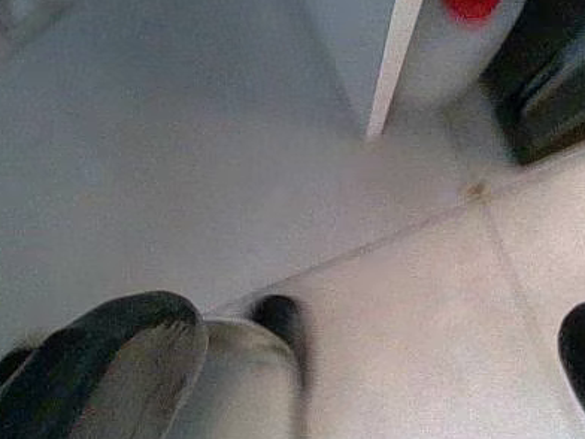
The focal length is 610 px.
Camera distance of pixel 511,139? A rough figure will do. Approximately 60 cm.
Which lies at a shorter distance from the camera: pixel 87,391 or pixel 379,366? Pixel 87,391.
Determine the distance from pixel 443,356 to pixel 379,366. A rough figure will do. Approximately 7 cm.
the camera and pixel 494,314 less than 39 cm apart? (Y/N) N.
